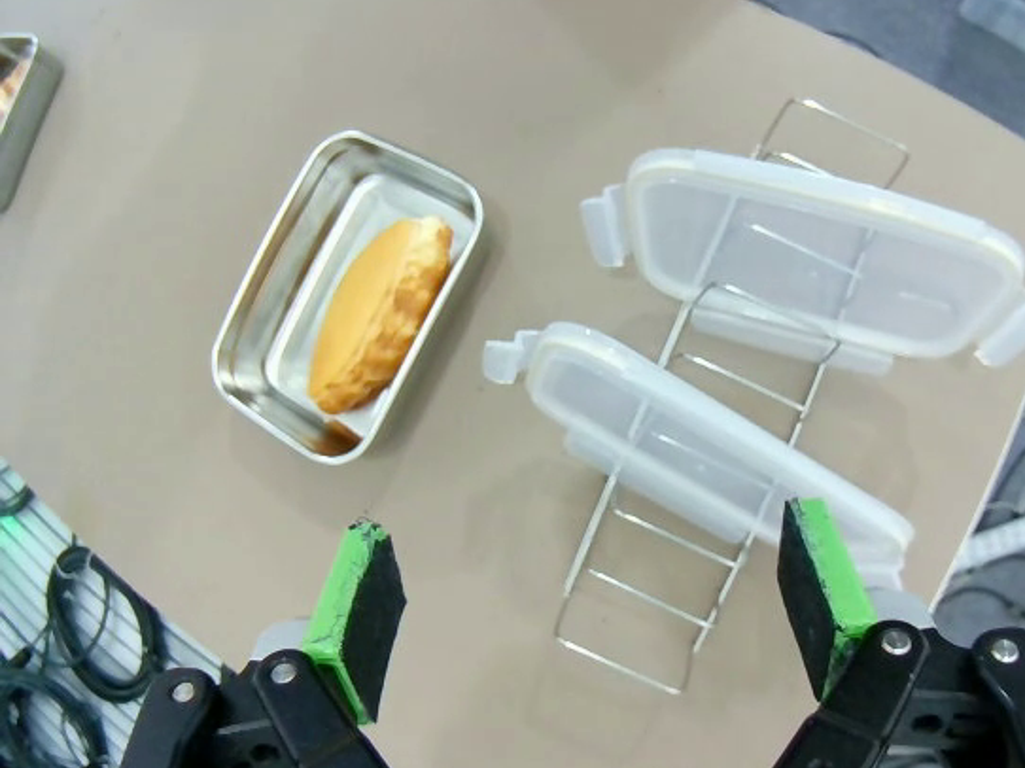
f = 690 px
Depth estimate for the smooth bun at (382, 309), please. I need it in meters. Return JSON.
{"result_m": 0.398}
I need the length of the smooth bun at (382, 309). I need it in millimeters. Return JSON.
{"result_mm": 139}
